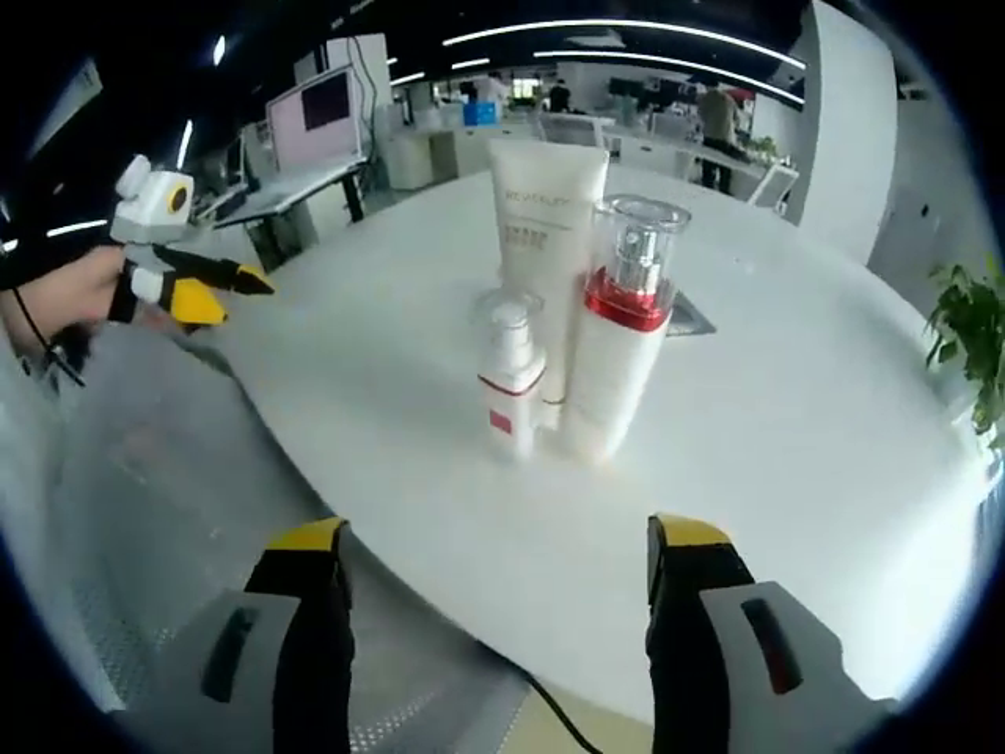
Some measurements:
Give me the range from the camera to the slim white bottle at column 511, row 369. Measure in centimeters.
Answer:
Estimated at 15.6 centimeters.
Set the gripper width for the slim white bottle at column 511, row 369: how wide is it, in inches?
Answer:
About 1.2 inches across.
